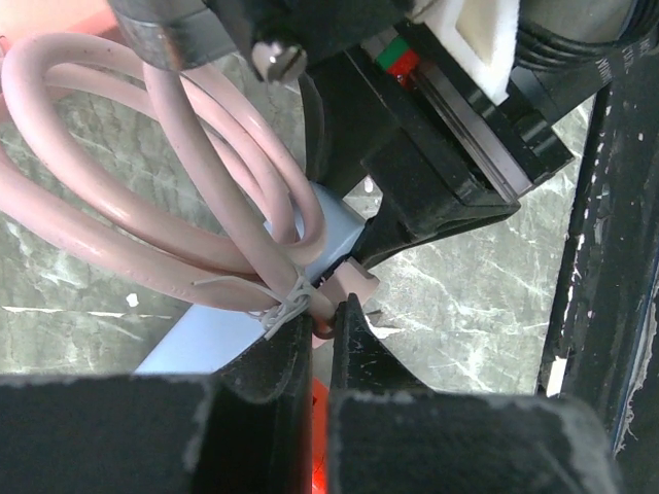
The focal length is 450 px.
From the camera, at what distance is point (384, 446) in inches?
1.21

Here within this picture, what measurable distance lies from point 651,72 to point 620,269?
0.12 m

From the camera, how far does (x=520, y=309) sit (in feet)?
0.92

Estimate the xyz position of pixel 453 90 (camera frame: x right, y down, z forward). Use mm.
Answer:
(25, -32, 89)

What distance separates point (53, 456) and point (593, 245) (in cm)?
31.3

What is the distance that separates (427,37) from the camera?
9.0cm

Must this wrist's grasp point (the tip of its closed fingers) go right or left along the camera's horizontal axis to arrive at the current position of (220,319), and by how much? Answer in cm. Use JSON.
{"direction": "left", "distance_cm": 3.9}

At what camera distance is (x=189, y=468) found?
0.102 feet

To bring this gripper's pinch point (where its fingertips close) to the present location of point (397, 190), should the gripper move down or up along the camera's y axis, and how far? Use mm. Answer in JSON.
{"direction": "up", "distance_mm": 30}

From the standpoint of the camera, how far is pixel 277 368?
84 mm

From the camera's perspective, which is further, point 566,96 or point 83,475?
point 566,96

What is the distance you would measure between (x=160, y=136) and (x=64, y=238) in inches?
6.30

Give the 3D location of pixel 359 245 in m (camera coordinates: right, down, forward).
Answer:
(0.011, -0.001, 0.156)

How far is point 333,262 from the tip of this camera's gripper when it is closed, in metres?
0.01

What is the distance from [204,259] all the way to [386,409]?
76mm

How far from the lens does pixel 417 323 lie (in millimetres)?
271

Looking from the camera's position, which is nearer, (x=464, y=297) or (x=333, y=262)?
(x=333, y=262)

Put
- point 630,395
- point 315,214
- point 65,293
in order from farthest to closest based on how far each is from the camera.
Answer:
point 630,395 > point 65,293 > point 315,214

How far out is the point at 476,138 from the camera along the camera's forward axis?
88 millimetres

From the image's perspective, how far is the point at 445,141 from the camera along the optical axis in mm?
90

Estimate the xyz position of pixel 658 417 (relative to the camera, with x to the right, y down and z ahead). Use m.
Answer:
(0.239, 0.124, 0.306)

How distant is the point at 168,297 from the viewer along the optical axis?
24.6 centimetres

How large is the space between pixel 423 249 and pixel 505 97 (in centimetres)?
17.7

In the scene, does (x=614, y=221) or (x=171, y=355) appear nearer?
(x=171, y=355)

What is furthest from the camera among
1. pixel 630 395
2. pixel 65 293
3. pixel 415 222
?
pixel 630 395

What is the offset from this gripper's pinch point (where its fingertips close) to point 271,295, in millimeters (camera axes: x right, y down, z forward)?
(-15, -7, -42)

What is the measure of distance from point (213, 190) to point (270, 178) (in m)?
0.05
